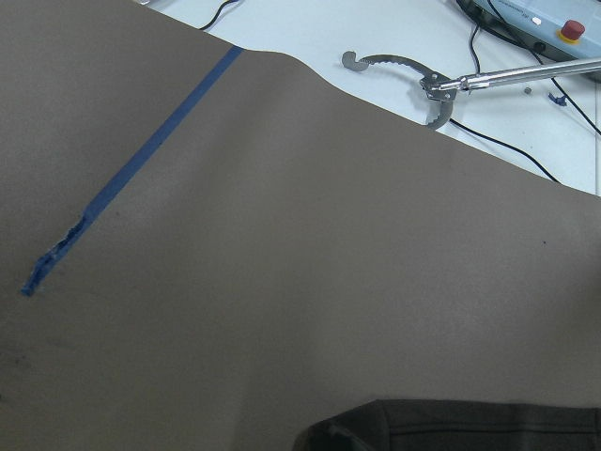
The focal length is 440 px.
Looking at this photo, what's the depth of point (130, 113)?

0.31 metres

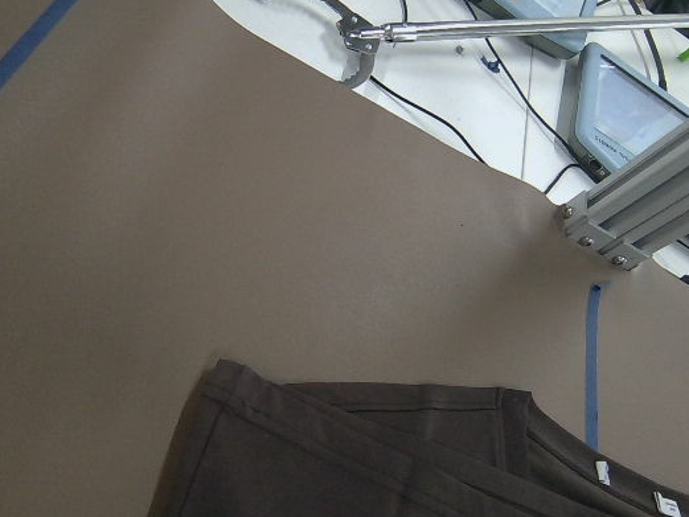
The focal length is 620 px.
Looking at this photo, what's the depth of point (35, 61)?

0.33 metres

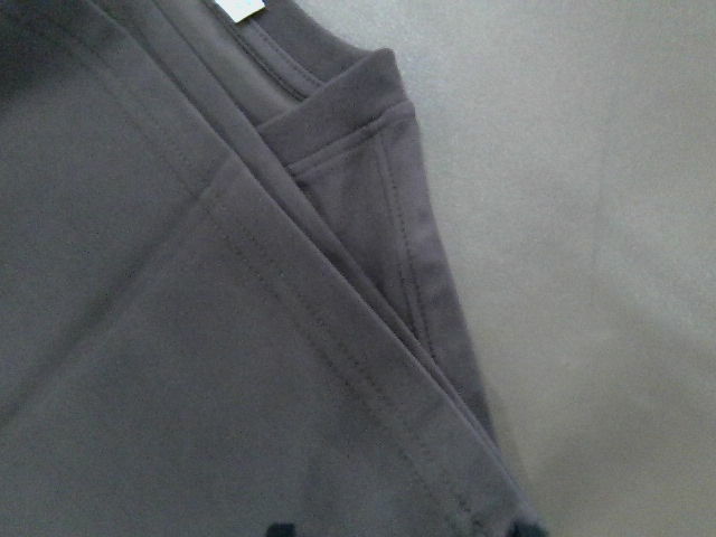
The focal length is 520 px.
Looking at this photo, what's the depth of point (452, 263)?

0.16 metres

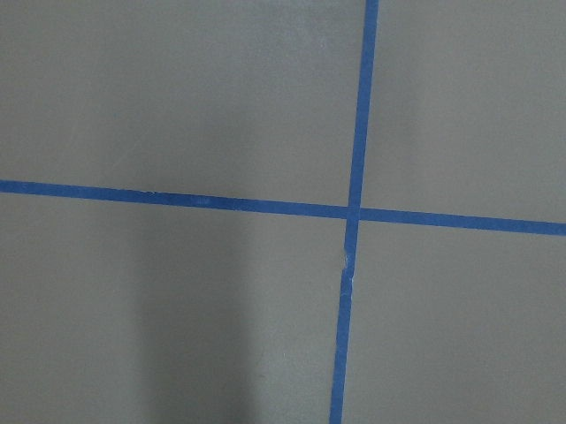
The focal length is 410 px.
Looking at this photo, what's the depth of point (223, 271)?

0.33 metres

